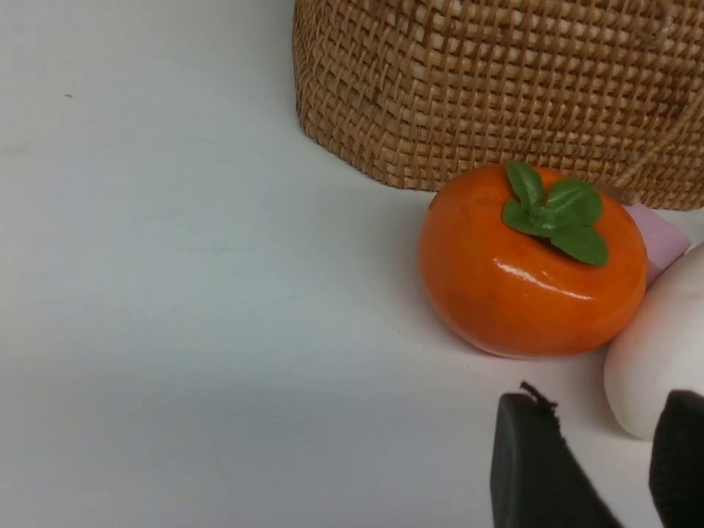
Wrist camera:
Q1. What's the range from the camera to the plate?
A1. Not in this picture.

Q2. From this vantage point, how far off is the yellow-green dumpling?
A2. Yellow-green dumpling not visible.

